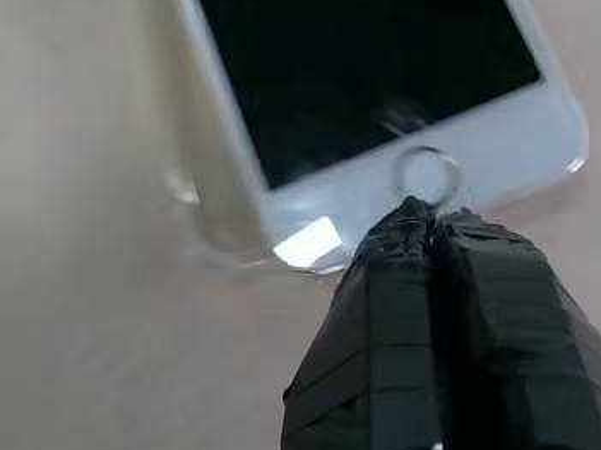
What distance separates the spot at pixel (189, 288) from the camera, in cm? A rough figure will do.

12

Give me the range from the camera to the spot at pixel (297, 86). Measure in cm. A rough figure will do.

12

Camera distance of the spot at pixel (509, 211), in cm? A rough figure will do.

12

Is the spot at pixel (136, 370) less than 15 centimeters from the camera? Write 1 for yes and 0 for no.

1

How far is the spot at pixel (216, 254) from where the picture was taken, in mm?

121

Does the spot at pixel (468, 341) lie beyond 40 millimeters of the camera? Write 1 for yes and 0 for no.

1

